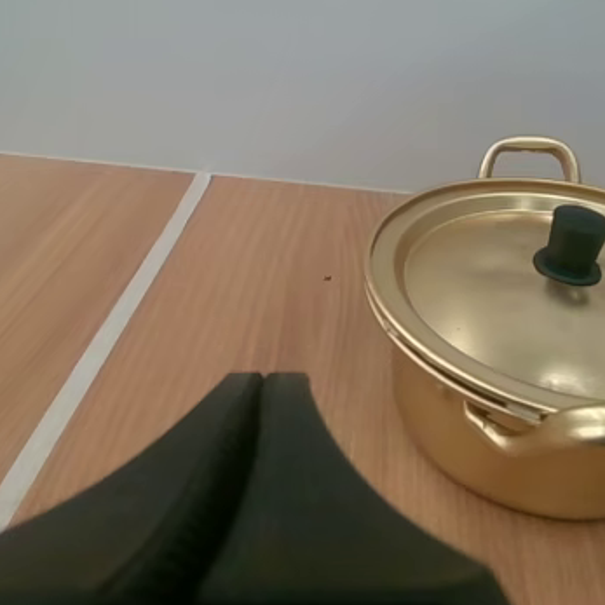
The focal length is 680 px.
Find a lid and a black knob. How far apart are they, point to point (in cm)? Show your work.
Lid: pixel (557, 295), depth ~ 26.3 cm
Black knob: pixel (579, 229), depth ~ 26.1 cm
Gap across the image ~ 2.7 cm
Depth gap = 26.3 - 26.1 = 0.2 cm
Total distance = sqrt(gap across the image**2 + depth gap**2) = sqrt(2.7**2 + 0.2**2) = 2.7 cm
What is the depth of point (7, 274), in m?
0.38
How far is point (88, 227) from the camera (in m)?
0.43
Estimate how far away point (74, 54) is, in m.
0.47
